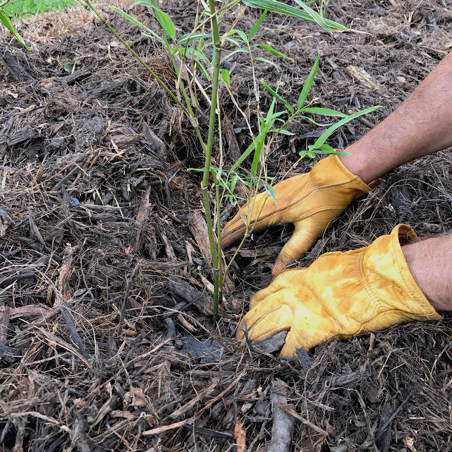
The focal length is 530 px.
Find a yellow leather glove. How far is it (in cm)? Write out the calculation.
Position in the image: (340, 297)
Endpoints: (239, 325), (411, 275)
Apparent size = √((411 − 239)² + (325 − 275)²) = 179 px
Actual size ≈ 22.8 cm
Distance from the camera = focal length × actual size ÷ apparent size = 530 × 22.8 ÷ 179 = 67.5 cm
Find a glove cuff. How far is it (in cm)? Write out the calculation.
Position in the image: (395, 277)
Endpoints: (378, 237), (413, 319)
Apparent size = √((413 − 378)² + (319 − 237)²) = 89 px
Actual size ≈ 10.7 cm
Distance from the camera = focal length × actual size ÷ apparent size = 530 × 10.7 ÷ 89 = 63.7 cm
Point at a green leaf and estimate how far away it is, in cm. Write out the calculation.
Position in the image: (337, 126)
Endpoints: (308, 146), (378, 105)
Apparent size = √((378 − 308)² + (146 − 105)²) = 81 px
Actual size ≈ 9.9 cm
Distance from the camera = focal length × actual size ÷ apparent size = 530 × 9.9 ÷ 81 = 64.8 cm
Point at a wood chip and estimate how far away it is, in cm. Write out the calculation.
Position in the image: (193, 401)
Endpoints: (171, 417), (217, 383)
Apparent size = √((217 − 171)² + (417 − 383)²) = 57 px
Actual size ≈ 6.3 cm
Distance from the camera = focal length × actual size ÷ apparent size = 530 × 6.3 ÷ 57 = 58.6 cm
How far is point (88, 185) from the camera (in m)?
0.80
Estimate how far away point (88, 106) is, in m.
0.92
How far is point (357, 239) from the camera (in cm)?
80.4
